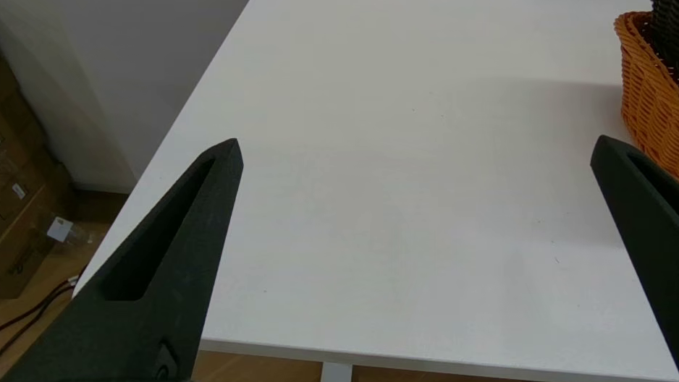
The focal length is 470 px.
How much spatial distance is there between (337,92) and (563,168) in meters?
0.226

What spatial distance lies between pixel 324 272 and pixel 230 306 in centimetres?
6.4

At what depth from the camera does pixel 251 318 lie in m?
0.308

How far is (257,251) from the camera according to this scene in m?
0.343

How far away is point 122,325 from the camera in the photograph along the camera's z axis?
7.1 centimetres

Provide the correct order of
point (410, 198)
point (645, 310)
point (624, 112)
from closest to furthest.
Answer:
point (645, 310) < point (410, 198) < point (624, 112)

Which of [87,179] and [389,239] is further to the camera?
[87,179]

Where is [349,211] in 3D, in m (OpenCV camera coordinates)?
(0.009, 0.016, 0.364)

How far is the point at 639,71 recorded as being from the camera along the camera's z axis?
0.366 metres

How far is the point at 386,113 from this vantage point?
44.4 cm

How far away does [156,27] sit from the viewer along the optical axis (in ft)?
2.834

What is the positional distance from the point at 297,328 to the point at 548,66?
1.304 feet

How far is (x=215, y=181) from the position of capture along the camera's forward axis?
0.334 ft

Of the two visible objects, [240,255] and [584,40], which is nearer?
[240,255]

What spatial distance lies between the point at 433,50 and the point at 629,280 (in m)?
0.322

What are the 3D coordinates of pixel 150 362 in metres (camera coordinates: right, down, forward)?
(-0.027, 0.025, 0.072)

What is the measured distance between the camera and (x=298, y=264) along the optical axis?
334mm

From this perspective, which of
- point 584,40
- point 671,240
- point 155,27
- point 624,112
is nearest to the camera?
point 671,240

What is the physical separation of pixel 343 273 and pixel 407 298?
0.156 feet

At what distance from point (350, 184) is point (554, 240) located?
0.165 meters

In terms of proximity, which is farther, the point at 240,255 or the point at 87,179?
the point at 87,179

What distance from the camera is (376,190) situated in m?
0.379

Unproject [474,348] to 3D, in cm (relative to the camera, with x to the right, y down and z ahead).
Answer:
(8.5, 9.9, 28.8)
